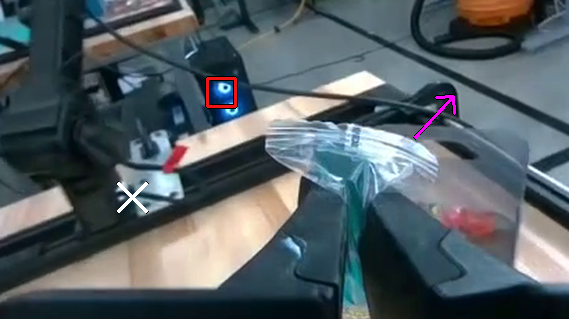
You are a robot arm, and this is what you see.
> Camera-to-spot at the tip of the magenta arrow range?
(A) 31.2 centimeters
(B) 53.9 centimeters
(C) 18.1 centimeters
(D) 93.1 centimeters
(B) 53.9 centimeters
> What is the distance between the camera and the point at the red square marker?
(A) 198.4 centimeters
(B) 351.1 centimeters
(A) 198.4 centimeters
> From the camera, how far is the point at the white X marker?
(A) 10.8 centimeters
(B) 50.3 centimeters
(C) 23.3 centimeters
(B) 50.3 centimeters
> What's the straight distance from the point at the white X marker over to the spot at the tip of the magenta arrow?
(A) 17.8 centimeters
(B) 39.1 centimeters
(B) 39.1 centimeters
